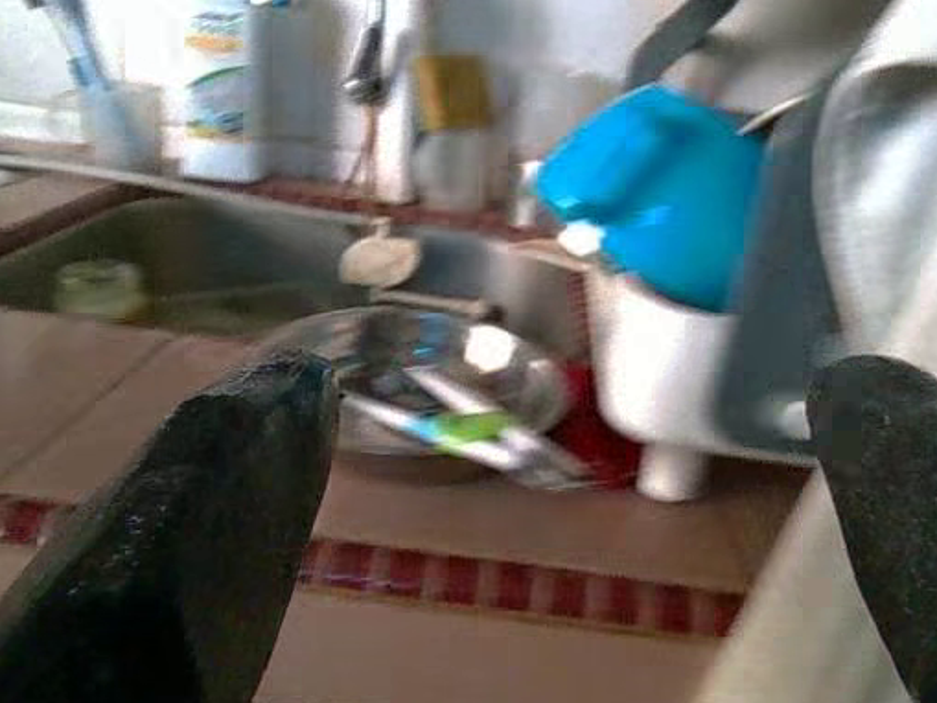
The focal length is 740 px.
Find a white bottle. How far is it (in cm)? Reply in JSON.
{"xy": [223, 80], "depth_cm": 65.3}
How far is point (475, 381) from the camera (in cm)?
32.7
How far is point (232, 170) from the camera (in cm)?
68.2
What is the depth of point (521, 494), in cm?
29.0
